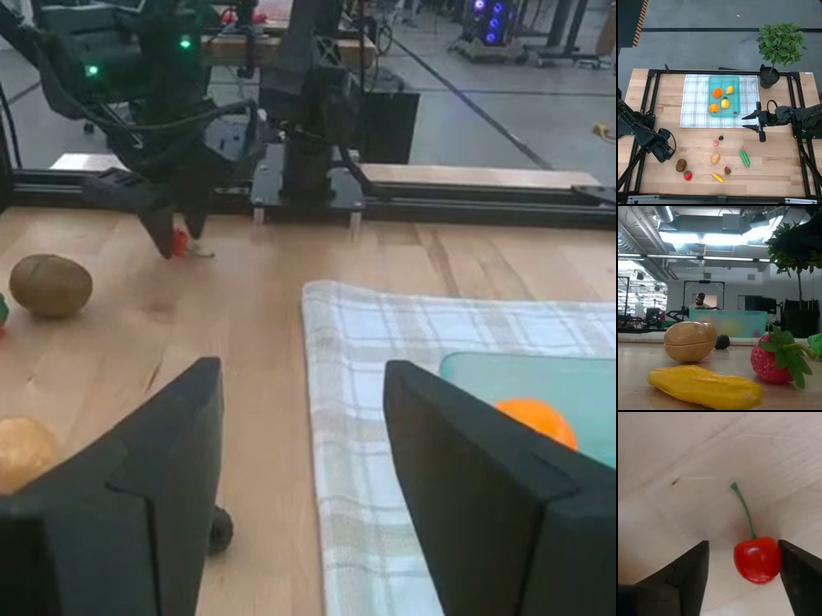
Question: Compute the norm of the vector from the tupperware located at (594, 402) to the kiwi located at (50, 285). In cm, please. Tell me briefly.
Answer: Looks like 38.2 centimetres.

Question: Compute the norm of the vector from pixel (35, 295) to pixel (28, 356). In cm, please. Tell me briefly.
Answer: Looks like 5.0 centimetres.

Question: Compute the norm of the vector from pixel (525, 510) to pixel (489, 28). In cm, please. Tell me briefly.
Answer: Looks like 578.5 centimetres.

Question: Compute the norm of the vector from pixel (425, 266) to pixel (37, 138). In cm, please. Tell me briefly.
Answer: Looks like 297.0 centimetres.

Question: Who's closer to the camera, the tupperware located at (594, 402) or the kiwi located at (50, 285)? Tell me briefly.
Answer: Going with the tupperware.

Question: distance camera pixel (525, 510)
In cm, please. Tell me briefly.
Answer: It's roughly 6.6 centimetres from the lens.

